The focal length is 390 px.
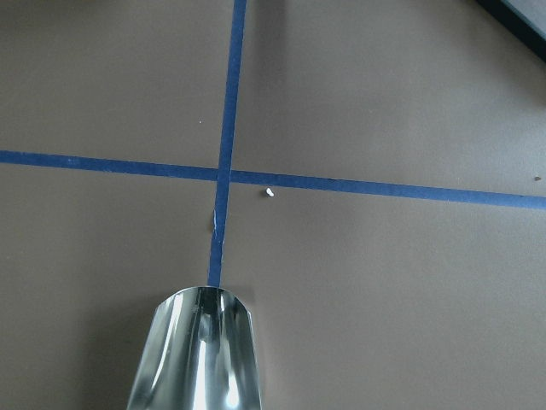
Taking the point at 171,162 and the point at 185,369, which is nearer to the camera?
the point at 185,369

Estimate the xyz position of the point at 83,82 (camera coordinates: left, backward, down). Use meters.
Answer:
(0.154, -0.319, -0.098)

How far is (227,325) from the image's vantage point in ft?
1.007

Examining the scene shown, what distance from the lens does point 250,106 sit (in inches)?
12.74

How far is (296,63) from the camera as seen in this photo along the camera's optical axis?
327 mm

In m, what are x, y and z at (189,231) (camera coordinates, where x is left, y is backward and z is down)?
(0.068, -0.318, 0.022)

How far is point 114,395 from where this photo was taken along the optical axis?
0.310 metres

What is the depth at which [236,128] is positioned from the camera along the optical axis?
323mm

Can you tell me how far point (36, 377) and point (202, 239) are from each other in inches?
6.62

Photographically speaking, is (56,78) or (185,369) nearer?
(185,369)

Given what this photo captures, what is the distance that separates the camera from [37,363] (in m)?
0.309

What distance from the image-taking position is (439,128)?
32.9cm

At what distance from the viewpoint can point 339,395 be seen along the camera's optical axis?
317 mm

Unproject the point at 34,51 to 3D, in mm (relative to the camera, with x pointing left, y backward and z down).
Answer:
(194, -318, -123)

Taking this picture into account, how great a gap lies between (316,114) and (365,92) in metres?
0.045

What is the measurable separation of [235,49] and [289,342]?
0.243 meters

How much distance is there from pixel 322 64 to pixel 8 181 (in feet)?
0.889

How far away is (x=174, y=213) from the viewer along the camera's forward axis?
318 millimetres

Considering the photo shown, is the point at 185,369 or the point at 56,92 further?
the point at 56,92

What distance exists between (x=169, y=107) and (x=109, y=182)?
0.077 m

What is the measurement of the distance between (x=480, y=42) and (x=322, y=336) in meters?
0.280
